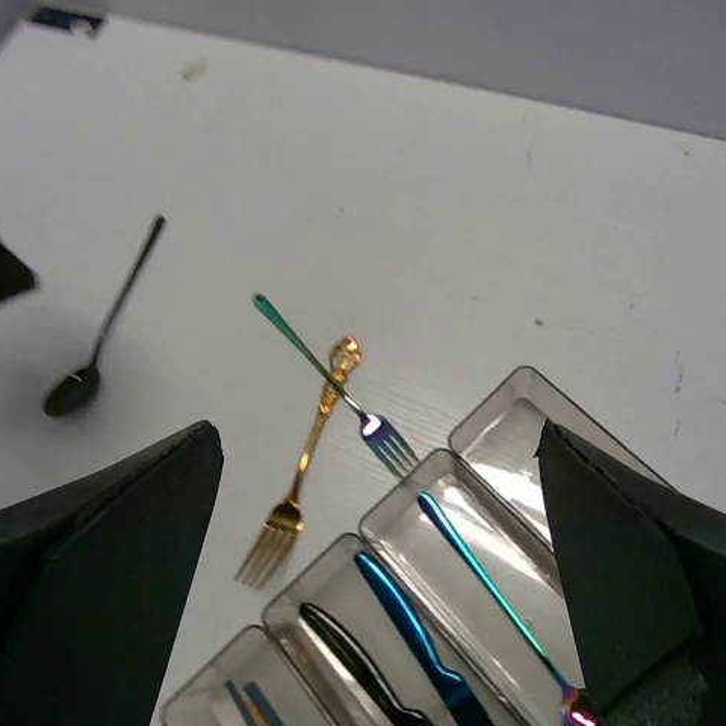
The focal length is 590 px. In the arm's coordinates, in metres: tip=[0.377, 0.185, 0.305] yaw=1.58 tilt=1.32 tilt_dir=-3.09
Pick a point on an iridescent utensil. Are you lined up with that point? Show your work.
Iridescent utensil: at (573, 702)
Spot straight below the gripper: (460, 566)
Error right in the picture ≈ 0.069 m
Error up in the picture ≈ -0.084 m
Picture right, in the arm's axes = (cos(yaw), sin(yaw)) = (cos(1.58), sin(1.58)) = (-0.009, 1.000)
Picture up, in the arm's axes = (-sin(yaw), cos(yaw)) = (-1.000, -0.009)
Move = error right × picture right + error up × picture up = 0.069 × (-0.009, 1.000) + (-0.084) × (-1.000, -0.009) = (0.083, 0.070) m
Target = tip + move = (0.377, 0.185) + (0.083, 0.070) = (0.460, 0.255) m
Distance to move = √(0.083² + 0.070²) = 0.109 m
Lined up (within 0.02 m)? 0.109 ≥ 0.02, so no
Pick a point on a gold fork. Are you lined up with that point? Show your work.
Gold fork: at (274, 543)
Spot straight below the gripper: (460, 566)
Error right in the picture ≈ -0.135 m
Error up in the picture ≈ 0.016 m
Picture right, in the arm's axes = (cos(yaw), sin(yaw)) = (cos(1.58), sin(1.58)) = (-0.009, 1.000)
Picture up, in the arm's axes = (-sin(yaw), cos(yaw)) = (-1.000, -0.009)
Move = error right × picture right + error up × picture up = -0.135 × (-0.009, 1.000) + 0.016 × (-1.000, -0.009) = (-0.015, -0.135) m
Target = tip + move = (0.377, 0.185) + (-0.015, -0.135) = (0.362, 0.050) m
Distance to move = √((-0.015)² + (-0.135)²) = 0.136 m
Lined up (within 0.02 m)? 0.136 ≥ 0.02, so no
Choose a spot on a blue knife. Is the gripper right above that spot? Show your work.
Blue knife: at (449, 681)
Spot straight below the gripper: (460, 566)
Error right in the picture ≈ -0.009 m
Error up in the picture ≈ -0.072 m
Picture right, in the arm's axes = (cos(yaw), sin(yaw)) = (cos(1.58), sin(1.58)) = (-0.009, 1.000)
Picture up, in the arm's axes = (-sin(yaw), cos(yaw)) = (-1.000, -0.009)
Move = error right × picture right + error up × picture up = -0.009 × (-0.009, 1.000) + (-0.072) × (-1.000, -0.009) = (0.072, -0.008) m
Target = tip + move = (0.377, 0.185) + (0.072, -0.008) = (0.449, 0.177) m
Distance to move = √(0.072² + (-0.008)²) = 0.072 m
Lined up (within 0.02 m)? 0.072 ≥ 0.02, so no
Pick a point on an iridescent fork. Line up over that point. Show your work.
Iridescent fork: at (378, 434)
Spot straight below the gripper: (460, 566)
Error right in the picture ≈ -0.059 m
Error up in the picture ≈ 0.097 m
Picture right, in the arm's axes = (cos(yaw), sin(yaw)) = (cos(1.58), sin(1.58)) = (-0.009, 1.000)
Picture up, in the arm's axes = (-sin(yaw), cos(yaw)) = (-1.000, -0.009)
Move = error right × picture right + error up × picture up = -0.059 × (-0.009, 1.000) + 0.097 × (-1.000, -0.009) = (-0.096, -0.060) m
Target = tip + move = (0.377, 0.185) + (-0.096, -0.060) = (0.281, 0.125) m
Distance to move = √((-0.096)² + (-0.060)²) = 0.113 m
Lined up before moving (within 0.02 m)? 0.113 ≥ 0.02, so no
